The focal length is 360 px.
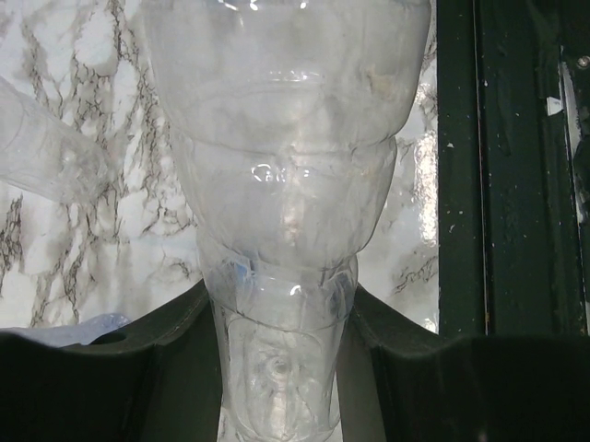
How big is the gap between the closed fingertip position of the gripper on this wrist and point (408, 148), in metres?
0.197

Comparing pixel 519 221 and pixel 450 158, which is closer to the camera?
pixel 519 221

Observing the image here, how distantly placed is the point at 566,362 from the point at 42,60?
0.478 meters

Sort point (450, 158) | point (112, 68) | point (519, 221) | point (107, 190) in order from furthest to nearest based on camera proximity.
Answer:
point (112, 68) → point (107, 190) → point (450, 158) → point (519, 221)

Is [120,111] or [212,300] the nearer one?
[212,300]

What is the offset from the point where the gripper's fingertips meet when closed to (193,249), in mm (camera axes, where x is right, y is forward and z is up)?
(-81, 155, -1)

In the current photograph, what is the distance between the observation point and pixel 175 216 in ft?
1.024

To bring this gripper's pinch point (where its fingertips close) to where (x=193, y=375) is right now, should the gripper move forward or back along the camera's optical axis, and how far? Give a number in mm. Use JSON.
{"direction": "back", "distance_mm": 57}

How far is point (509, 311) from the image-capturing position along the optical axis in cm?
26.4

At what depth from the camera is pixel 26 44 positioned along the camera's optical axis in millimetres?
376

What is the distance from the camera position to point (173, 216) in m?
0.312

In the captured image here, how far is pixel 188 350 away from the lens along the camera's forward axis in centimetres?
8.8

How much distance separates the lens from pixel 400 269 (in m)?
0.279

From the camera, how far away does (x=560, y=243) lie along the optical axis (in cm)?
26.6

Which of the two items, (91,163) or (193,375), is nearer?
(193,375)

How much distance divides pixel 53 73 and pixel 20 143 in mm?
172

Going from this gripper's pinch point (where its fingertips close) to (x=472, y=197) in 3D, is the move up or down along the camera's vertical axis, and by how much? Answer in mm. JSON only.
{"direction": "up", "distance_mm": 41}

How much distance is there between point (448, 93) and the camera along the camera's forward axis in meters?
0.309

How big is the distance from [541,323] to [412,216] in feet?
0.390

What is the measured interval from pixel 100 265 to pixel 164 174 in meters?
0.097

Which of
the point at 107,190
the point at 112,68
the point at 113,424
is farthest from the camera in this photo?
the point at 112,68

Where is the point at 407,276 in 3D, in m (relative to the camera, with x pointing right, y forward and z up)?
(0.085, 0.277, -0.039)

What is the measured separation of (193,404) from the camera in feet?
0.302

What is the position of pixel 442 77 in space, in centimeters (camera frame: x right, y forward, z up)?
(12.5, 31.1, 12.8)

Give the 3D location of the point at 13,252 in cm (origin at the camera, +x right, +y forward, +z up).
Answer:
(-25.9, 32.6, -2.5)

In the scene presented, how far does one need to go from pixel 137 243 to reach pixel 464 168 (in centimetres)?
28.3

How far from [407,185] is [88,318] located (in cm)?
28.8
